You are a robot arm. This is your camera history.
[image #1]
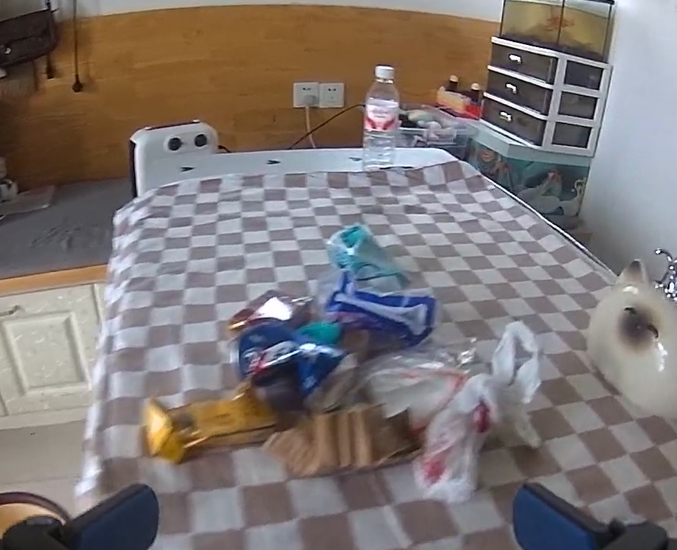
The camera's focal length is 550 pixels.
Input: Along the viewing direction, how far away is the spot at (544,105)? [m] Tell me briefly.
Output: About 1.38 m from the camera.
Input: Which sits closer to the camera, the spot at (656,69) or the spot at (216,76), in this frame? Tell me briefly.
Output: The spot at (656,69) is nearer the lens.
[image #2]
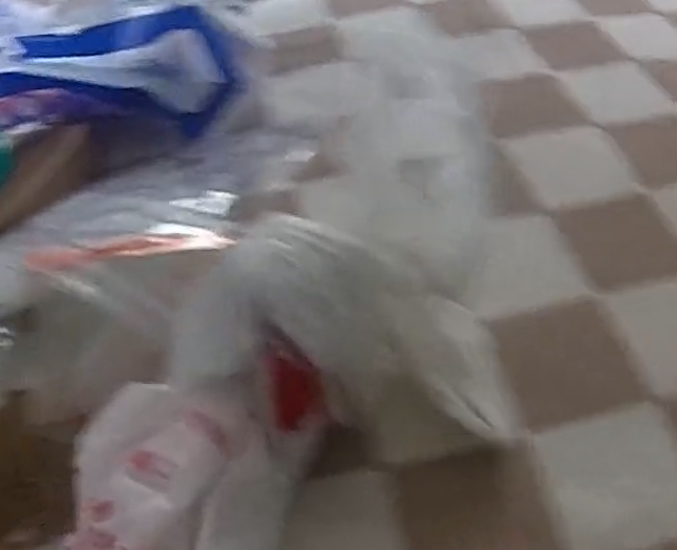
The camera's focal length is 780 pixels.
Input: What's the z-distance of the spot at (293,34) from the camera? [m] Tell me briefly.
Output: Around 0.35 m.
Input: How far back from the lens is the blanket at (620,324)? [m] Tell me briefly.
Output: Roughly 0.22 m from the viewpoint.
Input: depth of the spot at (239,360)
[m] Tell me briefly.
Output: Around 0.16 m.
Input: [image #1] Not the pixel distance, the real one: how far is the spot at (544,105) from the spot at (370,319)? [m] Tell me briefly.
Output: I get 1.11 m.
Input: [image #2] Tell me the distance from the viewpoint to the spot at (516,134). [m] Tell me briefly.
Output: The spot at (516,134) sits about 0.28 m away.
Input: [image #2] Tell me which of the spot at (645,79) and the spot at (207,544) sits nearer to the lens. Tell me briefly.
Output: The spot at (207,544) is closest.
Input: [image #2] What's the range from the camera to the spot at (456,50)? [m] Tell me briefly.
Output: Somewhere near 0.33 m.
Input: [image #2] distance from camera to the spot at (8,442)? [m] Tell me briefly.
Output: Its depth is about 0.17 m.
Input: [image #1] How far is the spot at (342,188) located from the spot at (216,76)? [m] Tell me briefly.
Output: 0.91 m
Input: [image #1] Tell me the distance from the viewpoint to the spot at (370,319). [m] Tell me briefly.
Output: The depth is 0.55 m.
